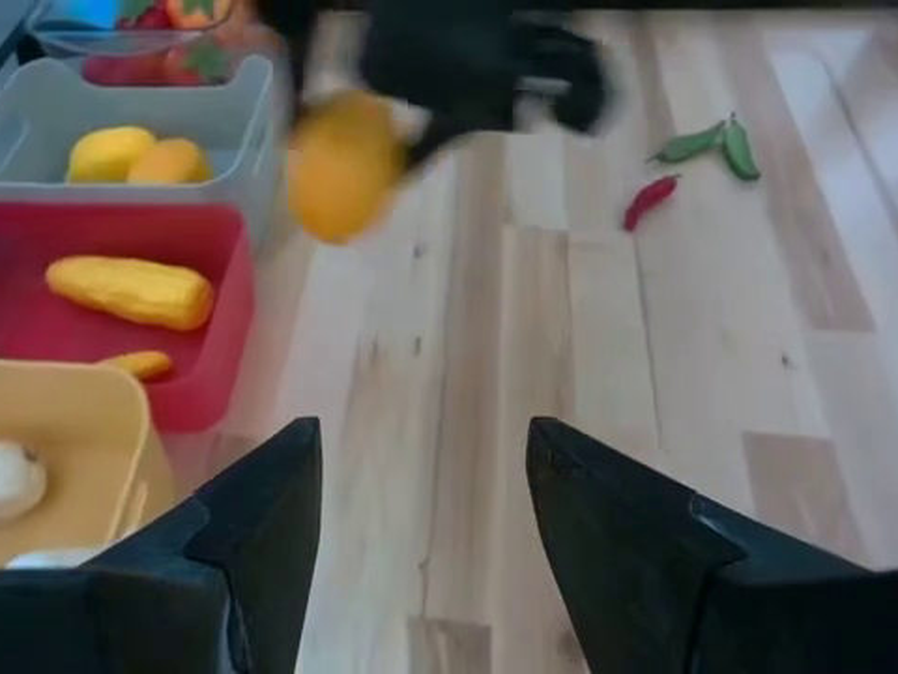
Would shoving the yellow corn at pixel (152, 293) leftward bring it closer to the middle of the picture?
No
Suppose the image were accidentally flipped top-to-bottom. On which side of centre would the yellow corn then be, right or left?
Left
